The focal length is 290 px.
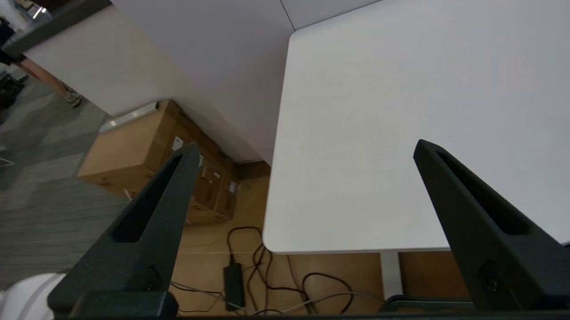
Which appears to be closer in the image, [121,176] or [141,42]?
[141,42]

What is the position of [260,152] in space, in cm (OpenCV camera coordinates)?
(-13.6, -5.3, 134.9)

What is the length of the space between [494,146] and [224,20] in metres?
0.69

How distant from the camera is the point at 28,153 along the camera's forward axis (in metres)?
3.10

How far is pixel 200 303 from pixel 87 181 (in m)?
0.72

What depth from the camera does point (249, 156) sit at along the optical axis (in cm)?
147.7

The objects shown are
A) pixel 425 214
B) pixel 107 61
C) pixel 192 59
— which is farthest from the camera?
pixel 107 61

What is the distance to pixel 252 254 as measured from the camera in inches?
52.55

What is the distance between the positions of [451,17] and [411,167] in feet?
1.14

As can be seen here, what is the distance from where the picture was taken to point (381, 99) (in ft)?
1.76

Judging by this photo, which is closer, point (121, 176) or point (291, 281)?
point (121, 176)

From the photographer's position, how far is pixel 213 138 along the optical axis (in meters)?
1.35

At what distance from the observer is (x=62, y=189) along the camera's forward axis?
2.42 m

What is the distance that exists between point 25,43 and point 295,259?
4.142ft

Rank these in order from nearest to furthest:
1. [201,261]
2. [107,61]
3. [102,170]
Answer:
[107,61] < [102,170] < [201,261]

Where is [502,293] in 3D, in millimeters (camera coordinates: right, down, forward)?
(55, 34, 74)

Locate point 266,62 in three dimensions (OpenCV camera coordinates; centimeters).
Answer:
(-7.0, -31.2, 87.5)

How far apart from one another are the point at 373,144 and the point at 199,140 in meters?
0.96

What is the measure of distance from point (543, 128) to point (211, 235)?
139.5cm

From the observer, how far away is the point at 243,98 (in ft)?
3.37

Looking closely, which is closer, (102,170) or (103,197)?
(102,170)

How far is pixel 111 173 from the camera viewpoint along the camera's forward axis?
1.07 metres

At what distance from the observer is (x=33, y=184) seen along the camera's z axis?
8.769 ft
